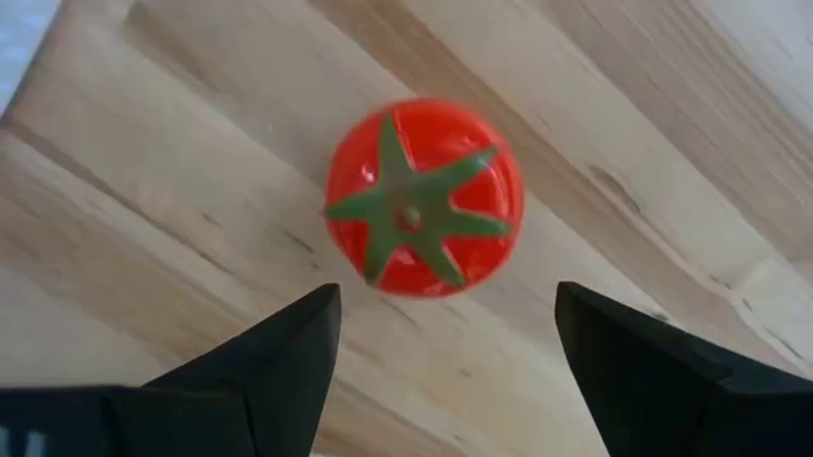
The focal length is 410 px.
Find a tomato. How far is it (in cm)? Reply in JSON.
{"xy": [424, 198], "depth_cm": 10.0}
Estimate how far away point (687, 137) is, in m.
0.144
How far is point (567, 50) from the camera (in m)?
0.133
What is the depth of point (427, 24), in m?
0.128
